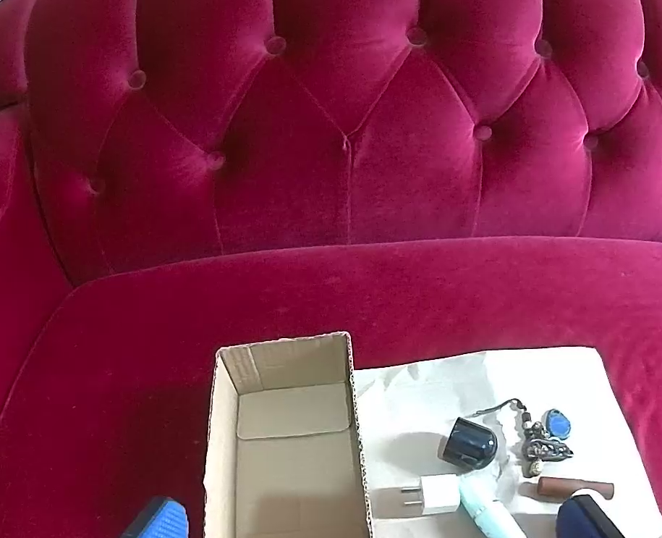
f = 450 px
Operator: Is the spot at 397,397 more distant from the camera than 81 cm?
Robot: No.
Operator: Estimate depth: the spot at 543,234.
Robot: 61.9 cm.
Operator: Work out how much farther the spot at 436,135 lies from the camera than the spot at 354,502 does.
Robot: 23.7 cm.
Operator: I want to know how far the spot at 487,308 is from the camera.
Robot: 48.7 cm.
